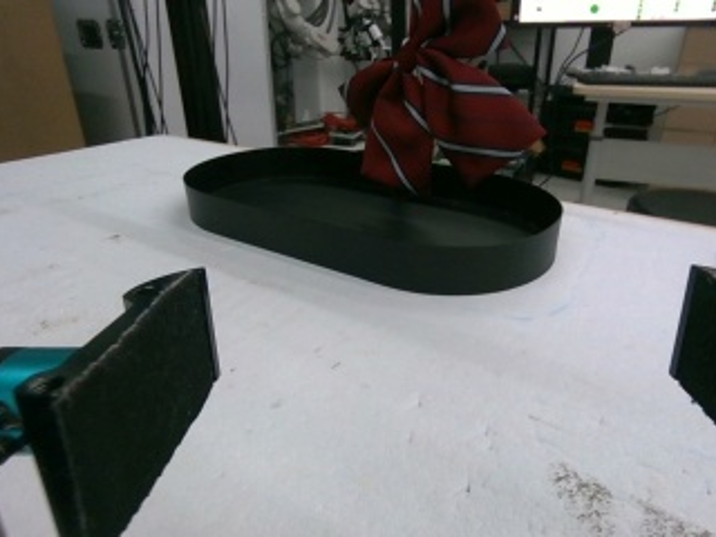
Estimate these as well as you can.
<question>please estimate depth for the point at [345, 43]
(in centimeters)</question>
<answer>286.6 centimeters</answer>
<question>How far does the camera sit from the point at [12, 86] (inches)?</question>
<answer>64.3 inches</answer>
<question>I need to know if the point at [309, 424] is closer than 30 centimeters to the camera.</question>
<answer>Yes</answer>
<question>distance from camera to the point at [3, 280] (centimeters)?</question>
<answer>29.9 centimeters</answer>
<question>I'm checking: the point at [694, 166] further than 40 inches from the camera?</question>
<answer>Yes</answer>
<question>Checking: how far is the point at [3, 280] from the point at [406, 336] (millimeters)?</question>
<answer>242 millimeters</answer>
